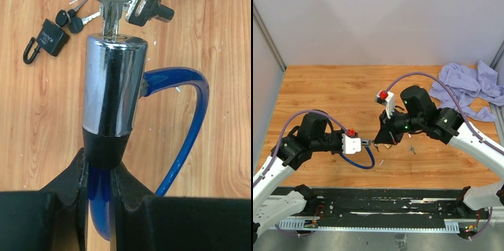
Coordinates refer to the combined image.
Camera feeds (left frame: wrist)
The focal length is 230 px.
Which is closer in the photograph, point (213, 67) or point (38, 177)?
point (213, 67)

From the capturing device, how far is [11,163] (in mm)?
460

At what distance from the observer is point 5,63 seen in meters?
0.481

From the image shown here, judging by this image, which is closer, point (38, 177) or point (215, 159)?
point (215, 159)

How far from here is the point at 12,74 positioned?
18.55 inches

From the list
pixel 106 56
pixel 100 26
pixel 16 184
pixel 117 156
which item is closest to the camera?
pixel 106 56

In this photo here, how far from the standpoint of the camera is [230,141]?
313 millimetres

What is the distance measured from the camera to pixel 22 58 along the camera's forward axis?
0.462 meters

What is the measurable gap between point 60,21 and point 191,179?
0.347 metres

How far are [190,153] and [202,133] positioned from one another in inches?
1.30

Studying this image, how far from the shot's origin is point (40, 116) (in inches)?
17.17

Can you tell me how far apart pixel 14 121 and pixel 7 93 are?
0.217 ft

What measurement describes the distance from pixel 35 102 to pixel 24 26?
17.2cm

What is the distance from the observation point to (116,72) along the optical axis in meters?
0.084

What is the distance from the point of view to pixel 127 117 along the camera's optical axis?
9.6 centimetres

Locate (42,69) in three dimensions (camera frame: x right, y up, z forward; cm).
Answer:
(-16.7, 11.3, 43.9)

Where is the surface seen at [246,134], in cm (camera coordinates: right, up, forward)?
(15.5, -1.2, 30.6)
